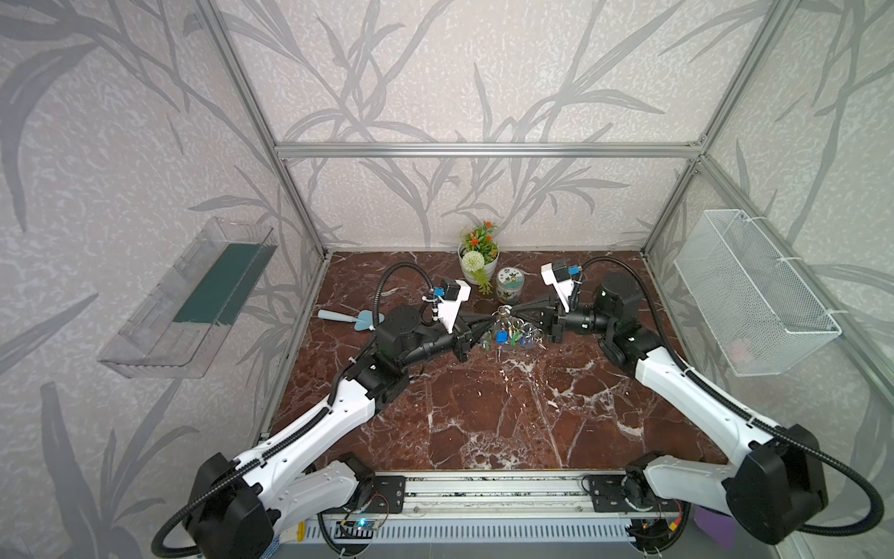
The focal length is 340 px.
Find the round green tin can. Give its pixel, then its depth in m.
(510, 279), 1.040 m
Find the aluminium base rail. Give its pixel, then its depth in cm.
(446, 496), 76.0 cm
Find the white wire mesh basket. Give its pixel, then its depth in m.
(757, 331), 0.784 m
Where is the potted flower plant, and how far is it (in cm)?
(478, 251), 102.6 cm
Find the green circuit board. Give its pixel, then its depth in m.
(345, 529), 0.730 m
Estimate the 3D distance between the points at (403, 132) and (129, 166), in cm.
58.4
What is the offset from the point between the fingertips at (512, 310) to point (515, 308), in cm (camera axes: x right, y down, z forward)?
0.5, -0.6, -0.7
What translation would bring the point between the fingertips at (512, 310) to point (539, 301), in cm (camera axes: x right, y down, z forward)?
5.0, -2.1, -1.8
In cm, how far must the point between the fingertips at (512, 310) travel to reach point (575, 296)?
12.8
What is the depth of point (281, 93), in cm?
87.0
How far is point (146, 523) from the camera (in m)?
0.607
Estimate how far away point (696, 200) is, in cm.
103.5
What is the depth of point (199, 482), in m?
0.410
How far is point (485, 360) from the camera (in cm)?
96.5
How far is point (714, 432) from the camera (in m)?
0.465
